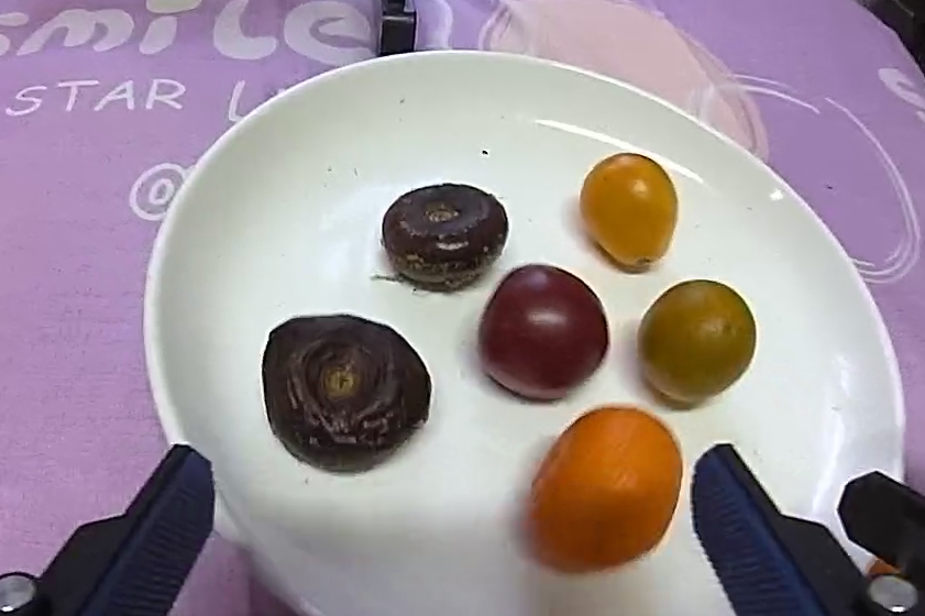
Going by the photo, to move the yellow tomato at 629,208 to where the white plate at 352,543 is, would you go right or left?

left

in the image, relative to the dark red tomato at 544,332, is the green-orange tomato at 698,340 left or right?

right

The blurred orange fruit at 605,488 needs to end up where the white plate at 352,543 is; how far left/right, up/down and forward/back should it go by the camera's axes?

left 6.1 cm, down 2.1 cm, forward 1.9 cm

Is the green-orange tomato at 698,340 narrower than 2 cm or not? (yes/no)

no

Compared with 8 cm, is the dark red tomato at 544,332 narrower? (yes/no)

yes

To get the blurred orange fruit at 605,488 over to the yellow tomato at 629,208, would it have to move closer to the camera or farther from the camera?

farther

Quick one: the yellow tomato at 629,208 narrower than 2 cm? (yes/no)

no

